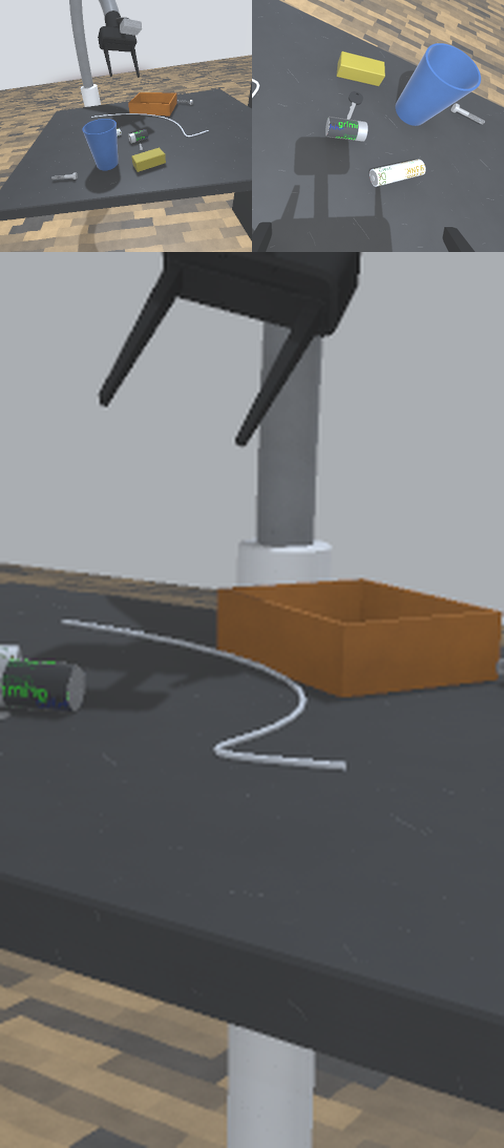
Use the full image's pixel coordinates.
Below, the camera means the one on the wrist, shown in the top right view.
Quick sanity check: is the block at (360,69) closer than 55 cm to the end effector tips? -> Yes.
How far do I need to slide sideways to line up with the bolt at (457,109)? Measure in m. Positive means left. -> -0.176
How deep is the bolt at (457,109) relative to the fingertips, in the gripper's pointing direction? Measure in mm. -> 274
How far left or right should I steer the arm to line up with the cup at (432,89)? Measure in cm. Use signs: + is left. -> -9.8
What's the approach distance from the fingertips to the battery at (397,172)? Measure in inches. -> 6.3
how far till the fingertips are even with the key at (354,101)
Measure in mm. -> 241
